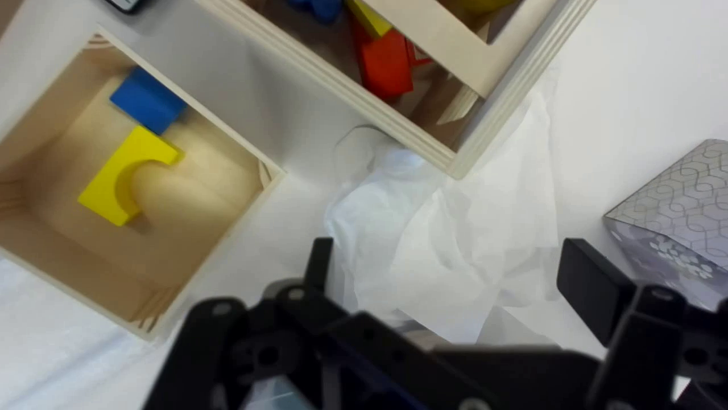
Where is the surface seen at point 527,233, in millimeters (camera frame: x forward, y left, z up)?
(338, -130, -21)

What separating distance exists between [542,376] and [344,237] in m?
0.167

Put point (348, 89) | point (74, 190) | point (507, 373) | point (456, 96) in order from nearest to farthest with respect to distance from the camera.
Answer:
point (507, 373), point (348, 89), point (456, 96), point (74, 190)

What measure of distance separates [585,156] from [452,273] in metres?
0.154

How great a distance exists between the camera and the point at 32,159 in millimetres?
266

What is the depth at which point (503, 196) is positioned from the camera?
0.335 m

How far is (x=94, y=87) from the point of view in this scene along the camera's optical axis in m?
0.271

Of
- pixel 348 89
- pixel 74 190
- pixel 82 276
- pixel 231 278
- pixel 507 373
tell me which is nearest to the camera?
pixel 507 373

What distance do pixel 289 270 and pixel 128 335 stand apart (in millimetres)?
128

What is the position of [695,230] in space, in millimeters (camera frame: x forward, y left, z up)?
(286, -225, -16)

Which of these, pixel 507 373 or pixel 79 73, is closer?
pixel 507 373

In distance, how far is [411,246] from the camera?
27.1cm

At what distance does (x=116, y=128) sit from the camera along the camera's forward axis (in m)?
0.286

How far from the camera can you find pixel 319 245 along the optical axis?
5.80 inches

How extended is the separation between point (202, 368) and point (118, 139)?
255mm

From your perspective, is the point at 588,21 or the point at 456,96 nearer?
the point at 456,96

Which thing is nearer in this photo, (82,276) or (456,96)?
(456,96)

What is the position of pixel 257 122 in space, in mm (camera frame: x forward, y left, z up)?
(305, 80, 62)

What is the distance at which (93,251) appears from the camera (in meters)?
0.292

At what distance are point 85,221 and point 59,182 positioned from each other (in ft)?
0.100

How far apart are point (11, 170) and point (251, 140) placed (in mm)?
143

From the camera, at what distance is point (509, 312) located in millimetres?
369

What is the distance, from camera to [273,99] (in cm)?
30.2
